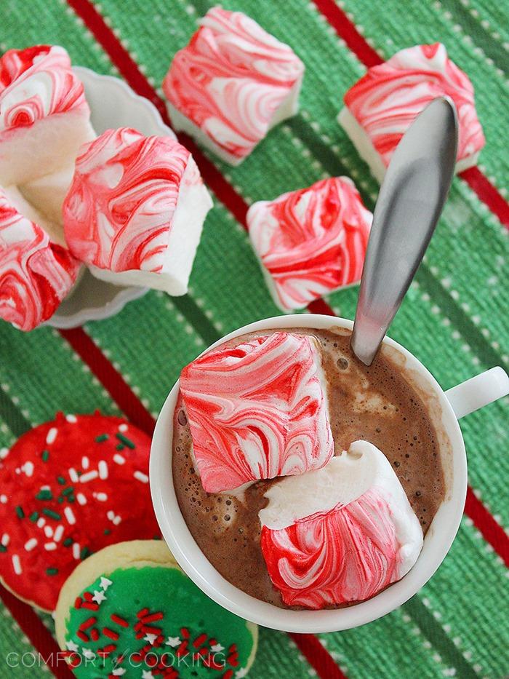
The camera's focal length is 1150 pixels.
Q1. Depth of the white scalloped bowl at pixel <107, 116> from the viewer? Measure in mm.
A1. roughly 376 millimetres

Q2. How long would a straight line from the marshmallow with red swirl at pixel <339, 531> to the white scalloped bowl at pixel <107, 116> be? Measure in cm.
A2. roughly 16.0 centimetres

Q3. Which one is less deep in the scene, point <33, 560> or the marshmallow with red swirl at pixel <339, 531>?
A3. the marshmallow with red swirl at pixel <339, 531>

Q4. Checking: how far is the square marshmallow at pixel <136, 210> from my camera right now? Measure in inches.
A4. roughly 13.0 inches

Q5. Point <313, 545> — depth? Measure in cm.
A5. roughly 30.3 centimetres

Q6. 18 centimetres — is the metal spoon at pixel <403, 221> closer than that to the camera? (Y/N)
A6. N

